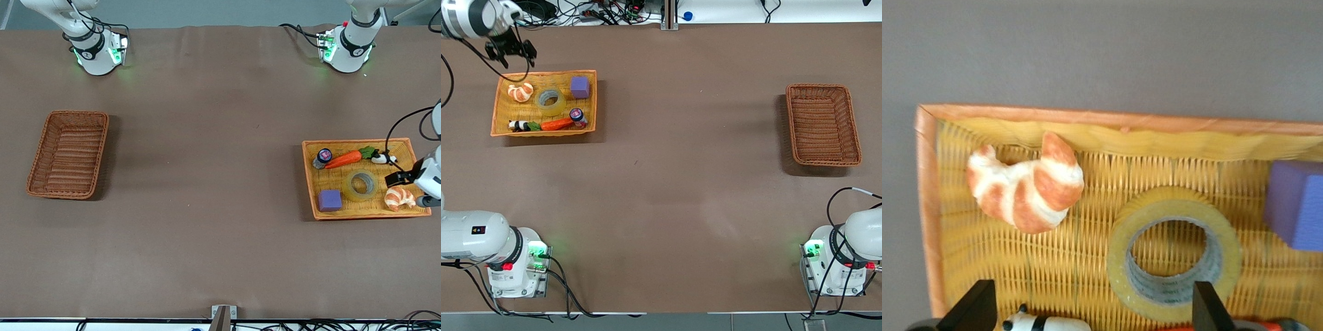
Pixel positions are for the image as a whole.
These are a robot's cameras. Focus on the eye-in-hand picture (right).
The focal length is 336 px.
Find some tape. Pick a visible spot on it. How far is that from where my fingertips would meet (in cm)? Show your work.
Where the fingertips would meet: at (1094, 300), depth ≈ 16.4 cm
Tape: at (1122, 261), depth ≈ 28.1 cm
Ahead = object depth - fingertip depth = 28.1 - 16.4 = 11.7 cm
Right of the fingertips ≈ 1.6 cm
Down from the fingertips ≈ 1.1 cm
Total distance = √(ahead² + right² + down²) = √(11.7² + 1.6² + 1.1²) = 11.9 cm
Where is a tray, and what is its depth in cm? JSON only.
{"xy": [1122, 123], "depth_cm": 25.3}
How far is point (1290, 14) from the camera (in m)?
0.288
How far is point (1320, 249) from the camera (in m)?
0.257
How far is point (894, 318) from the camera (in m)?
0.359
